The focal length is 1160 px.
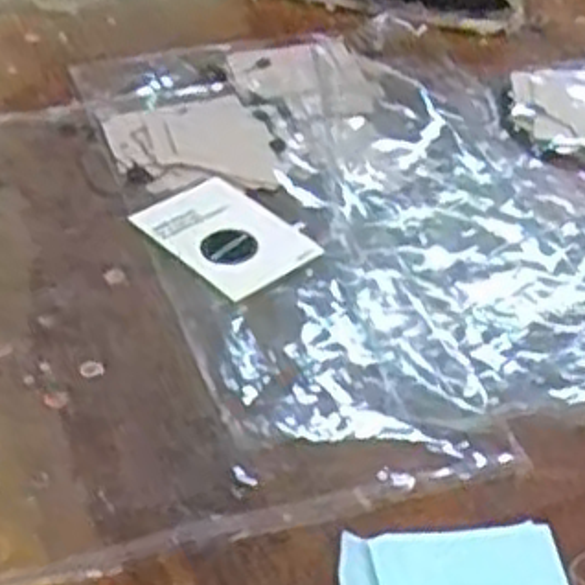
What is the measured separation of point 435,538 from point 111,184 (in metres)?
0.295

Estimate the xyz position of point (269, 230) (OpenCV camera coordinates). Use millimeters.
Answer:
(-12, -33, 622)

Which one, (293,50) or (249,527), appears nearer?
(249,527)

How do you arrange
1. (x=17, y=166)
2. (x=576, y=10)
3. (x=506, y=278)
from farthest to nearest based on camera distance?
1. (x=576, y=10)
2. (x=17, y=166)
3. (x=506, y=278)

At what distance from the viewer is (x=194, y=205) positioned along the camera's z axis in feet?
2.093

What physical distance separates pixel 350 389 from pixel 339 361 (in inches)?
0.73

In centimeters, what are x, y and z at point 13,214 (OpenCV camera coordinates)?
(-14.9, -4.2, 64.2)

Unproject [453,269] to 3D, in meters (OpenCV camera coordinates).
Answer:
(0.085, -0.012, 0.608)

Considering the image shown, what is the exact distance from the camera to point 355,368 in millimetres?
540

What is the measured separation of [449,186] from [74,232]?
8.29 inches

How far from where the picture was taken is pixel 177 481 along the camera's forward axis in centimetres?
49.3

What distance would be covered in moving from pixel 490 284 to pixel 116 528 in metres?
0.237

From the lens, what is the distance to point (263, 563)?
0.457 metres

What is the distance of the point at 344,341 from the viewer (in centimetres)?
55.3

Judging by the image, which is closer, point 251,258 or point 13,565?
point 13,565

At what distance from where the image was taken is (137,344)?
1.848 ft

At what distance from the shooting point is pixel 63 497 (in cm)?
48.4

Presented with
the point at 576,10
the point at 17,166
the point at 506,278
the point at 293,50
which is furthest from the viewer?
the point at 576,10

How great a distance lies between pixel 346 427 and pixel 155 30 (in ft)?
1.360

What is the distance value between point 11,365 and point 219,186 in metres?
0.162

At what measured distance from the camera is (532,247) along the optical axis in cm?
62.4

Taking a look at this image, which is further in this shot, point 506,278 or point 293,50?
point 293,50

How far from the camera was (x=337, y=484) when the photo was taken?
1.606 ft
